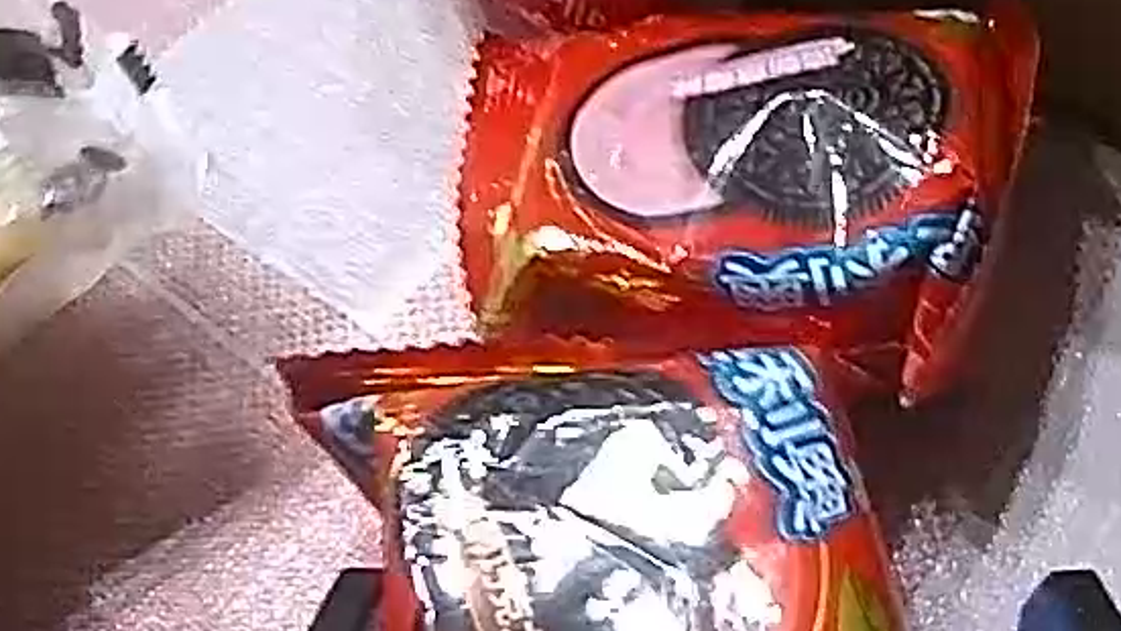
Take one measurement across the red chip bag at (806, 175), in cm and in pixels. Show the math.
True span ≈ 7.3 cm
Edges: (470, 121), (1001, 207)
Span in pixels = √((1001 - 470)² + (207 - 121)²) = 538 px
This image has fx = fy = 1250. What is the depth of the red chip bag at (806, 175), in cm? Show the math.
Depth = focal length · true span / span in pixels = 1250 · 7.3 / 538 = 17.0 cm
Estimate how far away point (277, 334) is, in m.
0.190
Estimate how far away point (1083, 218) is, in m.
0.196
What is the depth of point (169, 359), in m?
0.188
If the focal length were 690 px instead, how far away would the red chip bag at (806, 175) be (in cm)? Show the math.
Depth = focal length · true span / span in pixels = 690 · 7.3 / 538 = 9.4 cm
